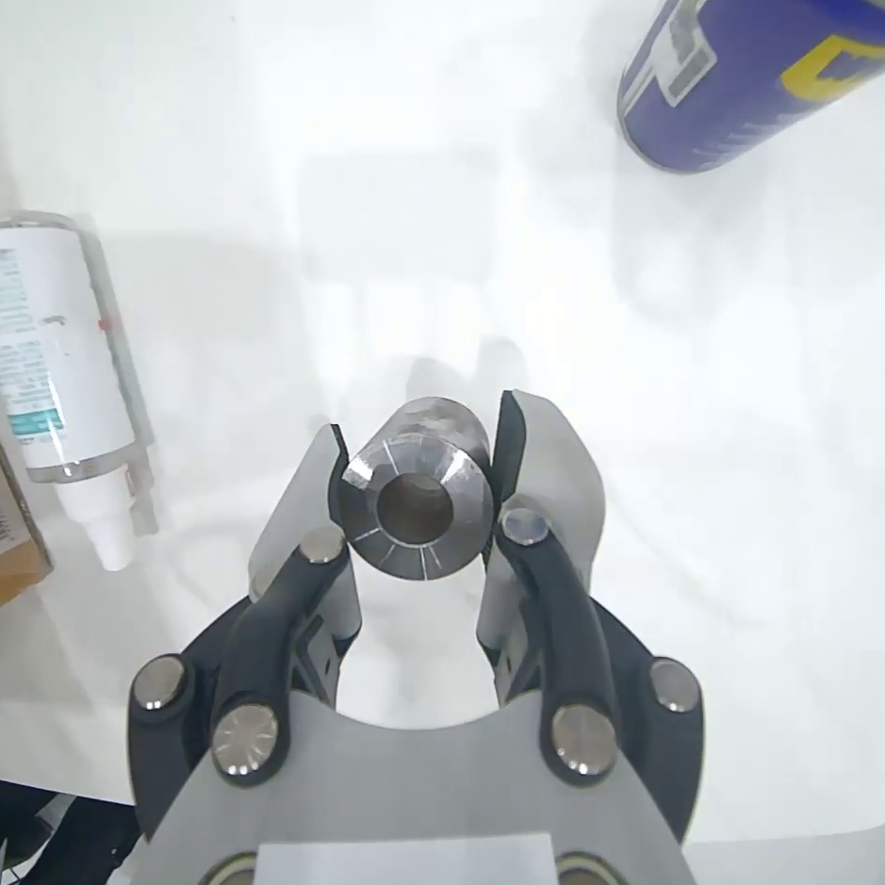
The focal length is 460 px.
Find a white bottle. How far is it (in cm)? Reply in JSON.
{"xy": [48, 352], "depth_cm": 15.7}
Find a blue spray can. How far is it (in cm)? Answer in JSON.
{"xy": [772, 51], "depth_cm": 6.9}
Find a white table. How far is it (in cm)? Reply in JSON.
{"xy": [451, 100], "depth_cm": 14.4}
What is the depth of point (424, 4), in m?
0.14
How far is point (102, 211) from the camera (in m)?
0.17
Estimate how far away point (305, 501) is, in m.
0.10
